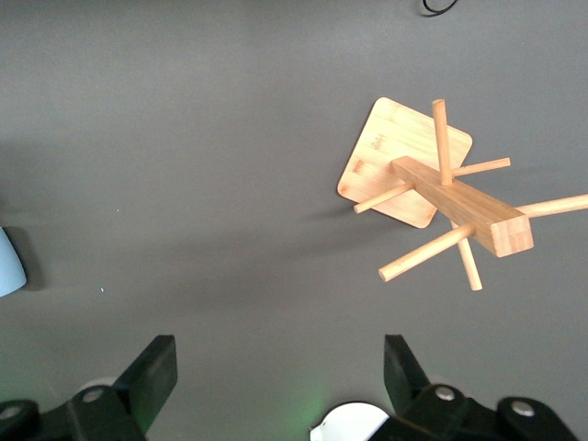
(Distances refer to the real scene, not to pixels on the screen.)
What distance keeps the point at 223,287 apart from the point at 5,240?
38.1cm

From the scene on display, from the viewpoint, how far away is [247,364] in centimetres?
68.3

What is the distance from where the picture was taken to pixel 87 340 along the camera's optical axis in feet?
2.249

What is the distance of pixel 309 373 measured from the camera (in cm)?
68.2

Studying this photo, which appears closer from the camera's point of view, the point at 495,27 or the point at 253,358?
the point at 495,27

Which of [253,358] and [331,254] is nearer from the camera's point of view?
[331,254]

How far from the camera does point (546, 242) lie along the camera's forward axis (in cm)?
58.7

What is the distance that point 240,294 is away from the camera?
0.641m

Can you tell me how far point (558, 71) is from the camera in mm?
514

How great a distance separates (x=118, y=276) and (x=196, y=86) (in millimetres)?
364

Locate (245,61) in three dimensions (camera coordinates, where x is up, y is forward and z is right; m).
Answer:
(0.240, 0.529, -0.076)

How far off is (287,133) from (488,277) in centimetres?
42.0

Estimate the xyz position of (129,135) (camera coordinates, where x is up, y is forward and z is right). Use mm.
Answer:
(139, 568, -269)

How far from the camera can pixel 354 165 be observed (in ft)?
1.832

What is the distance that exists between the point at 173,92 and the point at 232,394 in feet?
1.874

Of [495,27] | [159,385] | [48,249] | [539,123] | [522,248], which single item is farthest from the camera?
[48,249]

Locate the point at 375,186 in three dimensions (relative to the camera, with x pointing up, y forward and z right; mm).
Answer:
(57, 566, 125)

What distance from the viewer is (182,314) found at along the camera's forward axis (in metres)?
0.659

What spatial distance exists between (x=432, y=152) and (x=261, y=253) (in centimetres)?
32.2

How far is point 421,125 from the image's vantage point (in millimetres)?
535

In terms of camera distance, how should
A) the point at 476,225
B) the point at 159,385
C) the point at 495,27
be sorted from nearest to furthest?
the point at 159,385 < the point at 476,225 < the point at 495,27

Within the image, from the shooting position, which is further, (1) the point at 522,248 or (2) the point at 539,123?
(2) the point at 539,123

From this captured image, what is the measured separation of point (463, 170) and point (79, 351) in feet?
2.467
